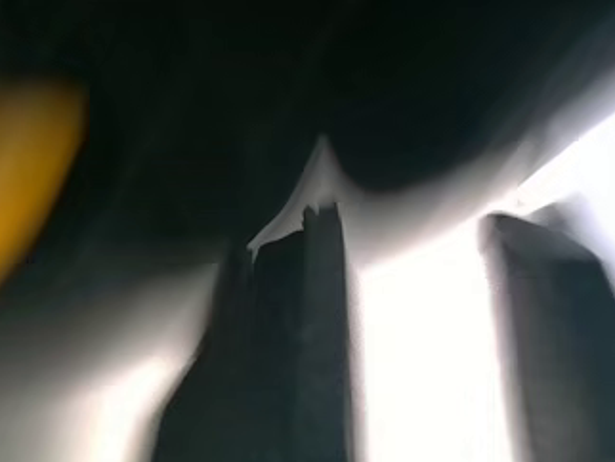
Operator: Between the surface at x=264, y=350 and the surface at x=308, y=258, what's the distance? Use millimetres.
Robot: 14 millimetres.
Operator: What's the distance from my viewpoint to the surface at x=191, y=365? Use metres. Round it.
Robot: 0.07 metres.
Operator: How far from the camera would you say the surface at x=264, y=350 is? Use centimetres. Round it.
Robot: 7 centimetres.
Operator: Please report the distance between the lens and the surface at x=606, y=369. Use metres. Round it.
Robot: 0.06 metres.
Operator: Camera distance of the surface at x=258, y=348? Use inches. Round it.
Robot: 3 inches.
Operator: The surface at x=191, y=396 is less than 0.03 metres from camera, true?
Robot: No.
